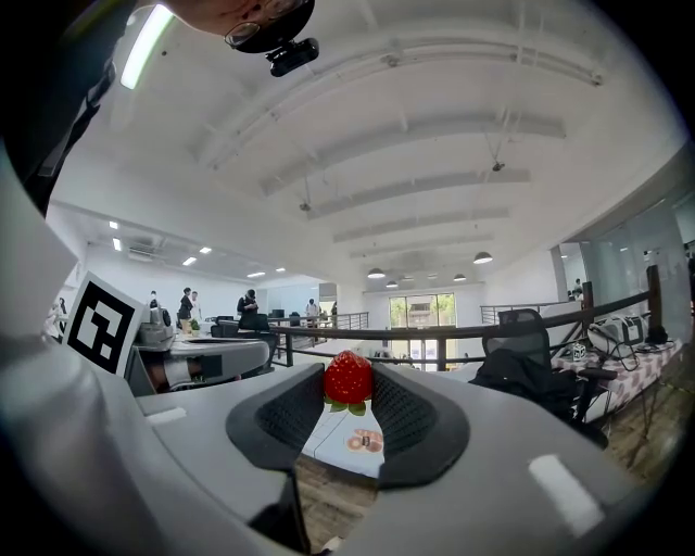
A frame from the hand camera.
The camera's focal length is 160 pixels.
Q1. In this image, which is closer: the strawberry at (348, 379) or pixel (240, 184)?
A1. The strawberry at (348, 379) is closer to the camera.

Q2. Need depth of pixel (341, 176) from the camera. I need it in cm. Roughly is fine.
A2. Estimated at 293 centimetres.

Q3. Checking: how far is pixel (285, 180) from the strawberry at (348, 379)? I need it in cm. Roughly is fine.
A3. It comes to 344 centimetres.

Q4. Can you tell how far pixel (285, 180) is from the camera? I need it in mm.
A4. That's 2669 millimetres.

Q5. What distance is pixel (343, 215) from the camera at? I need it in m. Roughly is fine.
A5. Somewhere near 4.28 metres.

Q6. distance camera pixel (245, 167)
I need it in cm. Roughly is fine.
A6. Its depth is about 219 centimetres.

